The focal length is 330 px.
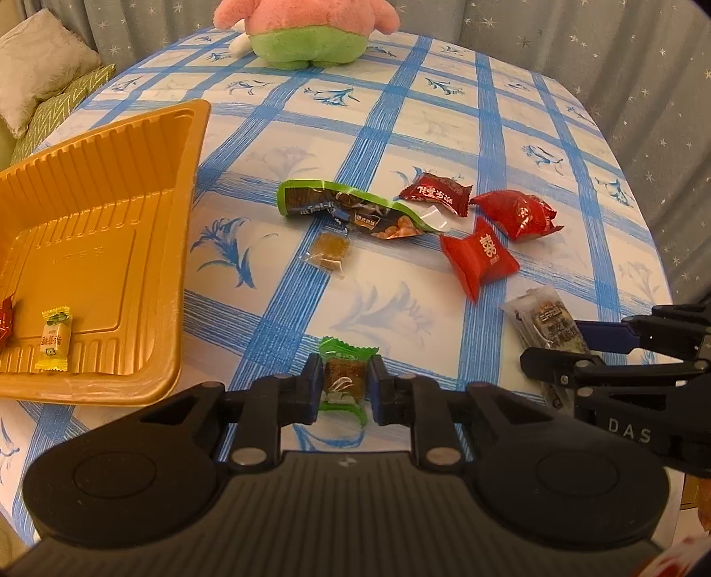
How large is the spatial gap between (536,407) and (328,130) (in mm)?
295

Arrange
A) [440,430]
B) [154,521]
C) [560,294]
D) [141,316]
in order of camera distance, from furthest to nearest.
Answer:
[560,294] → [141,316] → [440,430] → [154,521]

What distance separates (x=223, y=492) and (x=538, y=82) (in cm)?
69.9

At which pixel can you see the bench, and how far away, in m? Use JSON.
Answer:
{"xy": [489, 132], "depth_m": 0.320}

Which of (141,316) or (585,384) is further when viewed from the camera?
(141,316)

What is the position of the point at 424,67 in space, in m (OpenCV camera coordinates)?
(0.117, -0.327, 0.419)

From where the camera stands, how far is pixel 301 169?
265 millimetres

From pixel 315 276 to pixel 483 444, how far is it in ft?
0.506

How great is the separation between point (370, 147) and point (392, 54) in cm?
29.3

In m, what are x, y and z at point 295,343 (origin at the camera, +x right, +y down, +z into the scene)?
(-0.029, 0.035, 0.184)

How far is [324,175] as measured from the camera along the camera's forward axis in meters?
0.261

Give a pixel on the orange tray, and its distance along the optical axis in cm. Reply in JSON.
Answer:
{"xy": [133, 284], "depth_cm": 19.4}

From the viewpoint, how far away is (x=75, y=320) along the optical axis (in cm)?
17.5

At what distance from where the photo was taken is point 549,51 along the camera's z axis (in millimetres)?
477

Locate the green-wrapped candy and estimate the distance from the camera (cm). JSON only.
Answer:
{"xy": [344, 381], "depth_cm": 14.0}

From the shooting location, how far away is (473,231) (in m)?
0.217

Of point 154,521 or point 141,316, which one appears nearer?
point 154,521

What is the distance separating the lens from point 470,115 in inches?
13.32

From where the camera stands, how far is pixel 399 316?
7.75 inches

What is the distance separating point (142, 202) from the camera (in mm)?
234
